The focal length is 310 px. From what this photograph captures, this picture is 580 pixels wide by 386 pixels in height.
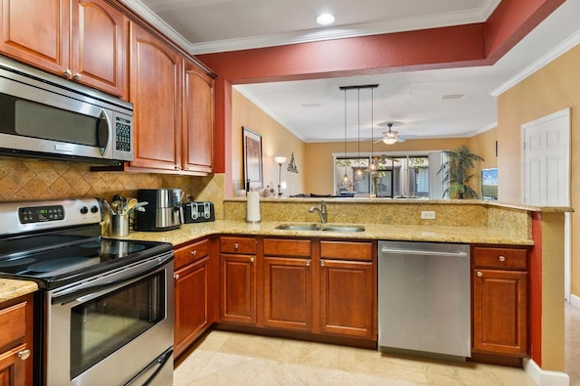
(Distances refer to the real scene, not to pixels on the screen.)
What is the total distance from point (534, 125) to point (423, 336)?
3168 millimetres

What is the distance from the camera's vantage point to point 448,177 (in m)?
7.09

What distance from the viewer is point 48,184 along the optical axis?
1864mm

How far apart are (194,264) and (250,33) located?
2084mm

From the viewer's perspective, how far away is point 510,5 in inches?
82.5

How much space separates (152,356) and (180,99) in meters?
1.86

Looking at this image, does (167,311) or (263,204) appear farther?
(263,204)

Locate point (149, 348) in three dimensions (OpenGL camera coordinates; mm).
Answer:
(-775, -858, -1736)

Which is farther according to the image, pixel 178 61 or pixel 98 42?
pixel 178 61

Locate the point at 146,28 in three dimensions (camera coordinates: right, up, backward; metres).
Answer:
(-1.00, 1.15, -2.16)

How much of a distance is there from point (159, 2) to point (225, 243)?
1.94 meters

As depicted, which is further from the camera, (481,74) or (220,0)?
(481,74)

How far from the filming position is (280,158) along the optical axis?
5907mm

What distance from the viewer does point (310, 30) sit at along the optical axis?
275 centimetres

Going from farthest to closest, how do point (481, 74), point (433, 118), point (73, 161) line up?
point (433, 118) > point (481, 74) > point (73, 161)

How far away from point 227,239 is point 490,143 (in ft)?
22.8

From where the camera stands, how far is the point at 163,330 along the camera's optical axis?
1851 millimetres

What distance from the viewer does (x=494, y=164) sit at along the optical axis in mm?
6724

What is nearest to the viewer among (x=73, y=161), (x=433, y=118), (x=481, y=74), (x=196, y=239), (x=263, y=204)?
(x=73, y=161)

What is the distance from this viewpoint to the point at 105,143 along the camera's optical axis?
5.89 feet

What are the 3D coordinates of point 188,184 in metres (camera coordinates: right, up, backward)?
(-1.04, 0.09, -3.20)

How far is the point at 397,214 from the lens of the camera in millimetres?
2737

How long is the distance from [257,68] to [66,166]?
181 centimetres
